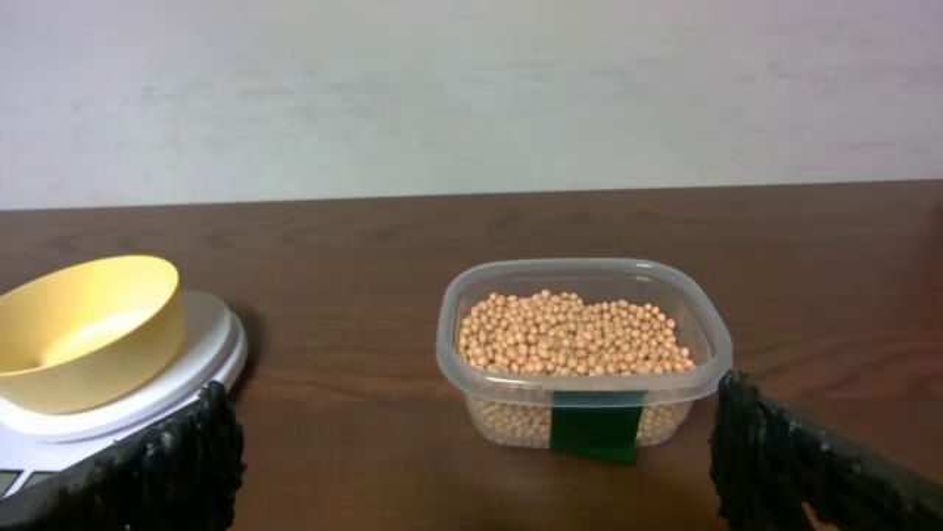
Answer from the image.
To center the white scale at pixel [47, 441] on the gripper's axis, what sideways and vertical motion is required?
24.4 cm left and 13.7 cm down.

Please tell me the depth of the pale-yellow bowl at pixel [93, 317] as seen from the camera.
Approx. 33.5 cm.

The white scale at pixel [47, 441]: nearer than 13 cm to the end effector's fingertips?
No.

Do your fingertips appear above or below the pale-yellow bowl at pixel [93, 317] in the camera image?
Below.

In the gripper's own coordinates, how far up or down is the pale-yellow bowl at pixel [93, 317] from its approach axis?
10.3 cm down.

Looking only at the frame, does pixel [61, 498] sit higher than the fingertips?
No.

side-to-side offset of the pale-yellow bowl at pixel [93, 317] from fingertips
26.6 cm left.

